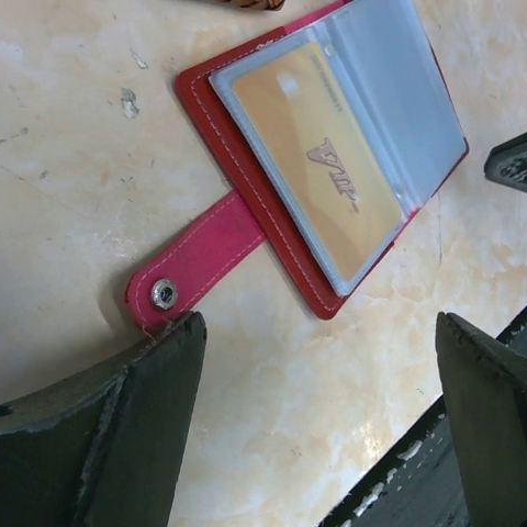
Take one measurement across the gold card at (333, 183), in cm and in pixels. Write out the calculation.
True size ~ 8.6 cm
Edges: (272, 60), (370, 256)
Size in the image = sqrt((370 - 272)**2 + (256 - 60)**2) = 219 px
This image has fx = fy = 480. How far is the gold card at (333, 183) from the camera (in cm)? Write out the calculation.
Distance = focal length * true size / size in the image = 480 * 8.6 / 219 = 18.8 cm
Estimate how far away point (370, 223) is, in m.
0.204
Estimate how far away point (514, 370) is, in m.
0.098
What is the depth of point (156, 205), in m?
0.149
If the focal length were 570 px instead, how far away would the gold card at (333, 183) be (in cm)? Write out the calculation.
Distance = focal length * true size / size in the image = 570 * 8.6 / 219 = 22.4 cm
